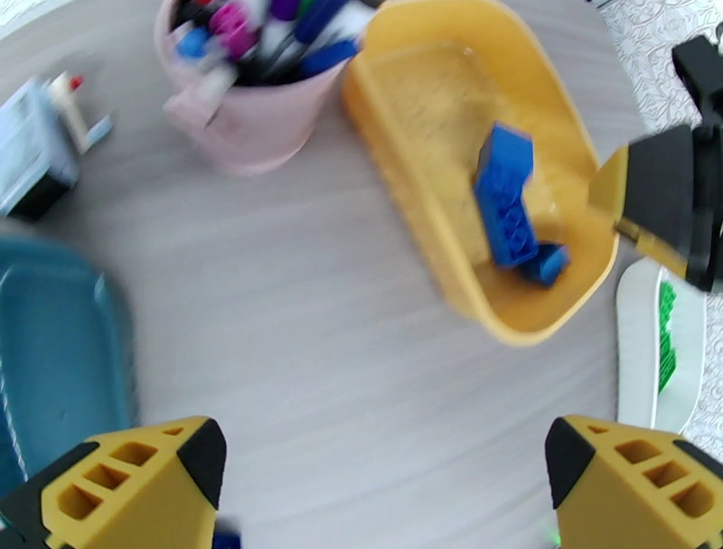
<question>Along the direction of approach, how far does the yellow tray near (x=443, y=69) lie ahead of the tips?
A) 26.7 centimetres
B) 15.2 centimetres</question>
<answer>A</answer>
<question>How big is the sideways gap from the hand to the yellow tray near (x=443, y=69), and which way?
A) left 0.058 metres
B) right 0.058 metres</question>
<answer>B</answer>
